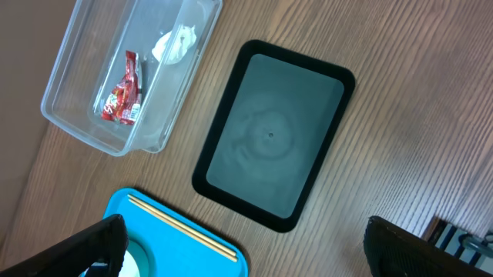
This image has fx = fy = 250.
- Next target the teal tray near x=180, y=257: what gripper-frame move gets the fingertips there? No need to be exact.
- 12 centimeters to the left, 33 centimeters down, 26 centimeters forward.
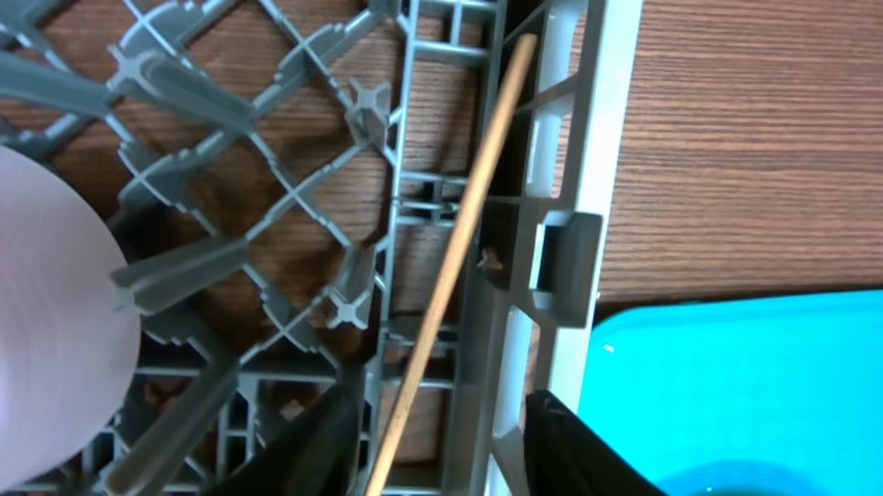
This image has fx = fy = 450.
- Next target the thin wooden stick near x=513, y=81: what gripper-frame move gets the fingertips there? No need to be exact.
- 3 centimeters to the right, 6 centimeters up, 10 centimeters forward.
